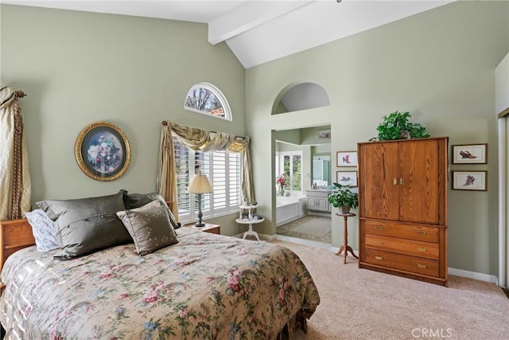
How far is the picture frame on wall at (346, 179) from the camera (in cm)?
405.1
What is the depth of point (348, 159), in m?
4.03
